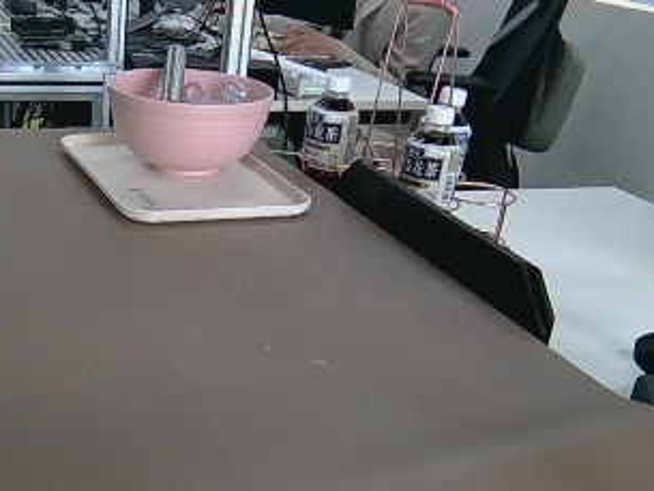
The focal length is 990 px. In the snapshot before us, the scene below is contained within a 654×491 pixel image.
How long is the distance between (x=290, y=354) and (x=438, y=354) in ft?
0.394

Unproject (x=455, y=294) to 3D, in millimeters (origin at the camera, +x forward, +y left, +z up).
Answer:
(924, -115, -46)

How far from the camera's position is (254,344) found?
2.536 ft

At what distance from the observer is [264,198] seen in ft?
3.659

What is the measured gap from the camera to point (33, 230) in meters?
0.943

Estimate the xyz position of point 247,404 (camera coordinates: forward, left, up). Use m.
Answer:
(0.680, 0.054, -0.110)

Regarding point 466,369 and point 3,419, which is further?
point 466,369

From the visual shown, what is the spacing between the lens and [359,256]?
3.231 ft

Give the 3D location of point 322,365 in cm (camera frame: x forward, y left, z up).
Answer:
(75.3, 0.3, -9.1)

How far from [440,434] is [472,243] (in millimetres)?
291

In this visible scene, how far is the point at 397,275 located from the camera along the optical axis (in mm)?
954

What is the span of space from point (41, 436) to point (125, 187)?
1.699ft

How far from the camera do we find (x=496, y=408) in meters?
0.728

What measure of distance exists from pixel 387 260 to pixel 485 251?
11.0 centimetres

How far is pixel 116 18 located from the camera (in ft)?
6.118

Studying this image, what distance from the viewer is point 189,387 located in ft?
2.269

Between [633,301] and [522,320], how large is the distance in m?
0.418

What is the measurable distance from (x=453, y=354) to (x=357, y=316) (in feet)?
0.303

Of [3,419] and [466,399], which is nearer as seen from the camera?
[3,419]

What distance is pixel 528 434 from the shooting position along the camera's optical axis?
2.282 feet
